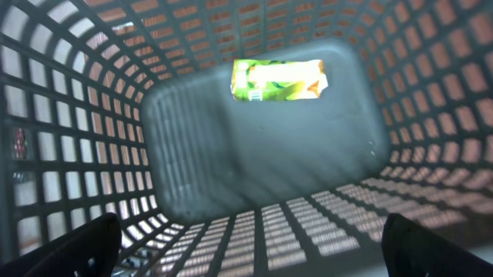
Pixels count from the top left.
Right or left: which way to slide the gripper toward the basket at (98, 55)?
Left

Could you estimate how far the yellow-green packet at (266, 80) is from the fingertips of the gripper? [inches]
11.3 in

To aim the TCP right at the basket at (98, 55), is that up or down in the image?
Up

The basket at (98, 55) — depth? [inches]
11.3 in

